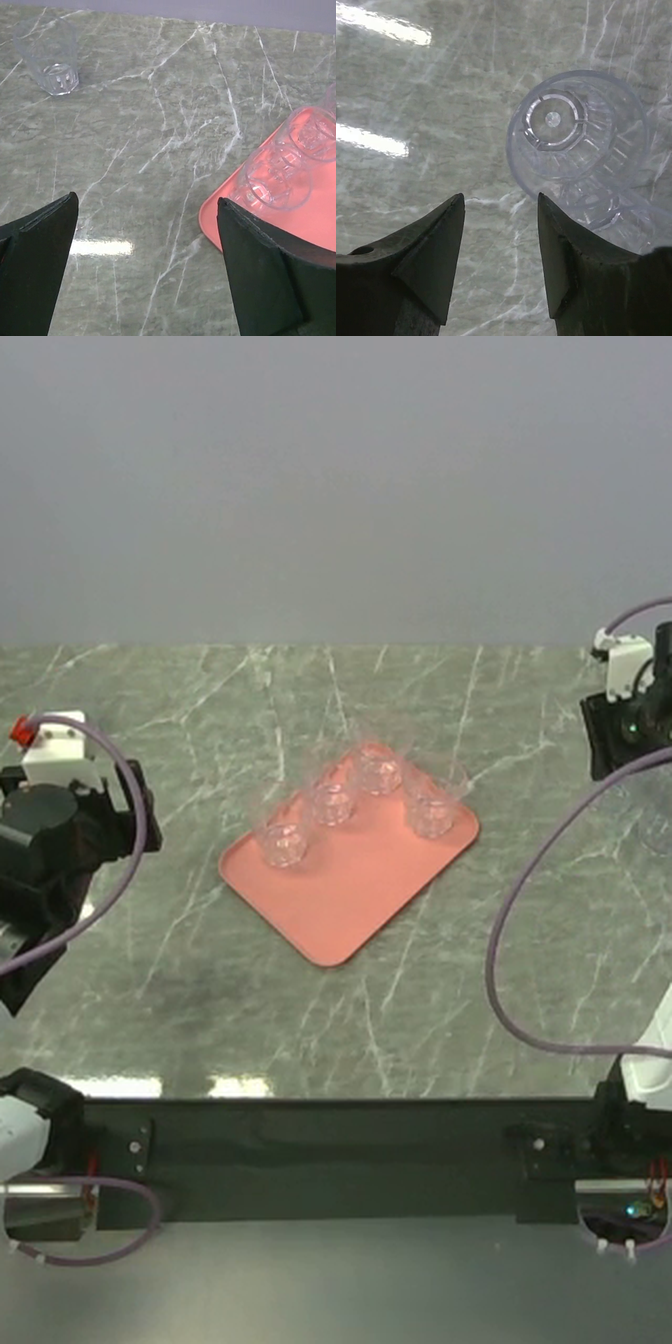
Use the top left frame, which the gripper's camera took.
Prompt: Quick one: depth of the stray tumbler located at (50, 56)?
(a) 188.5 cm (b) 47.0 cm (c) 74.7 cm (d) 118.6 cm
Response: b

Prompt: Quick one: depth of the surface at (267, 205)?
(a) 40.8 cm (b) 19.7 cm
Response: a

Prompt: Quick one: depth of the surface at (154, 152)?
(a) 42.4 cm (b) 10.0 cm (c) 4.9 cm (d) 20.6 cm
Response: a

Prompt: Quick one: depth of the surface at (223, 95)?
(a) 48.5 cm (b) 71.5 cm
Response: a

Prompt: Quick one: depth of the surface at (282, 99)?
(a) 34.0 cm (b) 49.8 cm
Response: b

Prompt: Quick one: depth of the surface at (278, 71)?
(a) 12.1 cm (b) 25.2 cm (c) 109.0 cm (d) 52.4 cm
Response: d

